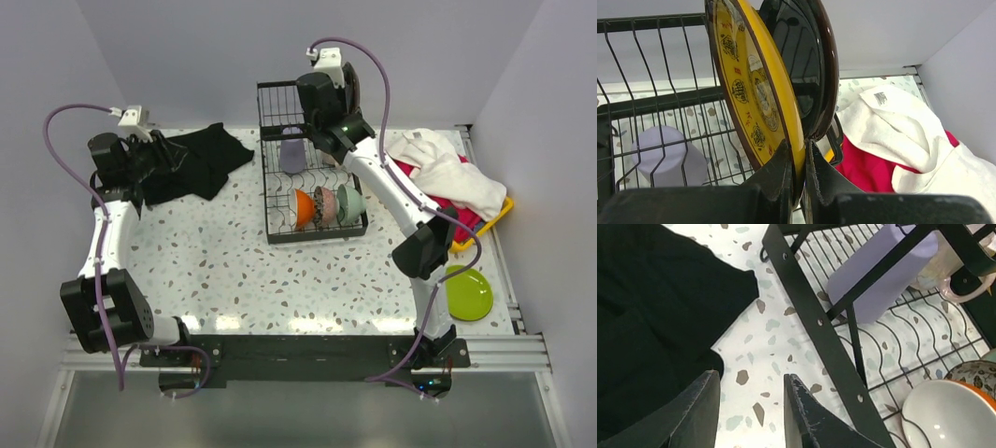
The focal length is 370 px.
[request] How far to the side of the end effector does the dish rack at column 818, row 320 lie, in centimetres? A rough figure will do.
[reply] 7 cm right
[request] How far must the end effector move forward until its tips are level with the dish rack at column 818, row 320, in centimetres? A rough figure will do.
[reply] approx. 20 cm
